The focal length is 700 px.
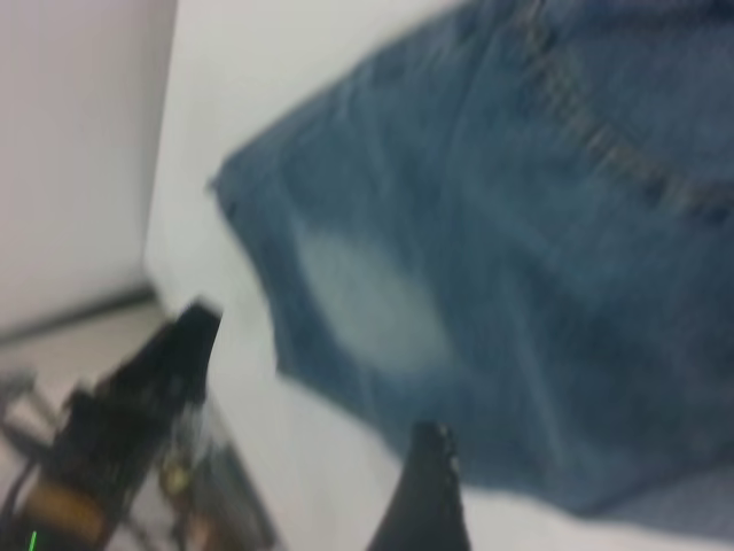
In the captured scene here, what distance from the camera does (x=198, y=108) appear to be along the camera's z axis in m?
0.534

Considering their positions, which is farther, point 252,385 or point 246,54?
point 252,385

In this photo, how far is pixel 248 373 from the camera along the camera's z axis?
721 mm

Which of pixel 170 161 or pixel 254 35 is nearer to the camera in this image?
pixel 254 35

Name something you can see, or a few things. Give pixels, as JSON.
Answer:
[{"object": "pants", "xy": [517, 253]}]

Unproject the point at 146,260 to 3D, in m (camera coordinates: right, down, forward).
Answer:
(-0.309, -0.031, 1.010)

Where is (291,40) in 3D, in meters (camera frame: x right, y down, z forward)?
(-0.036, -0.126, 0.366)

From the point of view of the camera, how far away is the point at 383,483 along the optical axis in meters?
0.517

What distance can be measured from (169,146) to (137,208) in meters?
0.245

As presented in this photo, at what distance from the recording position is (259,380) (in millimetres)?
698

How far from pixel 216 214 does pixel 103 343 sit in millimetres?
600

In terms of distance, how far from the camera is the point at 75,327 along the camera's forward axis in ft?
3.611

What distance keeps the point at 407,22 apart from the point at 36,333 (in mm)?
965

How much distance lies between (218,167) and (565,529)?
35.9 centimetres

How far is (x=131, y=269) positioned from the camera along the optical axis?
1.033 metres

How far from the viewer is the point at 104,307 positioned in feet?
3.661

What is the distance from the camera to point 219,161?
539 millimetres

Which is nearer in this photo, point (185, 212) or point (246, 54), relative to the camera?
point (246, 54)
